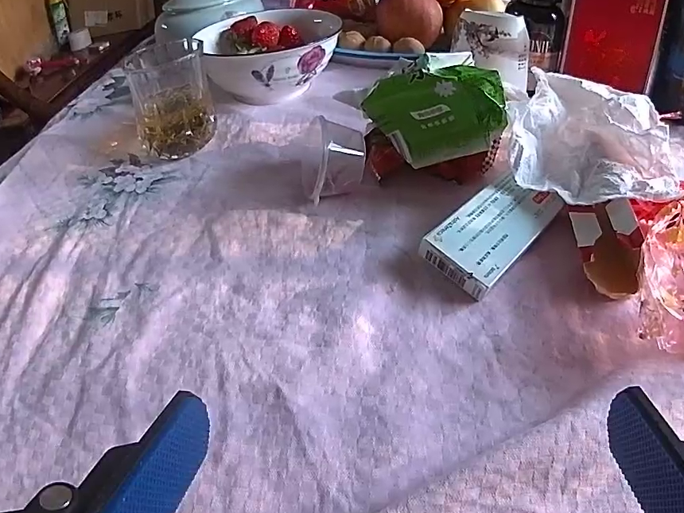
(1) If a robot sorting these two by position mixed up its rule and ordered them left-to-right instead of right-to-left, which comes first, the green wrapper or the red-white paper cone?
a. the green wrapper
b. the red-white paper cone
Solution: a. the green wrapper
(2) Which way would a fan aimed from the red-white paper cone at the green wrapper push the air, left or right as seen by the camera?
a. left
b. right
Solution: a. left
